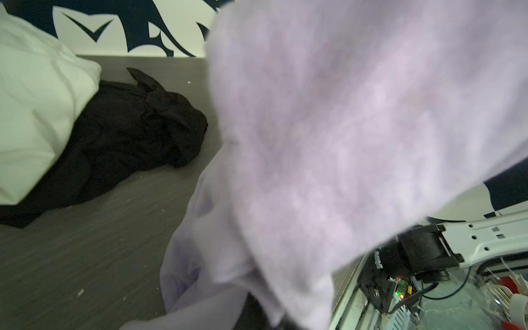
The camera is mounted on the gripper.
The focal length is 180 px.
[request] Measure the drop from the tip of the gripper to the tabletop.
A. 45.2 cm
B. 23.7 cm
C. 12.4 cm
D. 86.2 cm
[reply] B
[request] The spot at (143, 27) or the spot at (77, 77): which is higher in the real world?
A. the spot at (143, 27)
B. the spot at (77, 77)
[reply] B
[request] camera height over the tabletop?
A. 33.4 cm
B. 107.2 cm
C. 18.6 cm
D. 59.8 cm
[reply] A
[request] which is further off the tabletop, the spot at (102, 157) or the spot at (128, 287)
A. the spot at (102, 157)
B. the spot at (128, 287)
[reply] A
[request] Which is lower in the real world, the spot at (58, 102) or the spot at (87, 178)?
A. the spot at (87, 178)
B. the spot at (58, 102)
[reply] A
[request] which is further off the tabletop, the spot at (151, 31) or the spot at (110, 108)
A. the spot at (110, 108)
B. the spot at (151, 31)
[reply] A
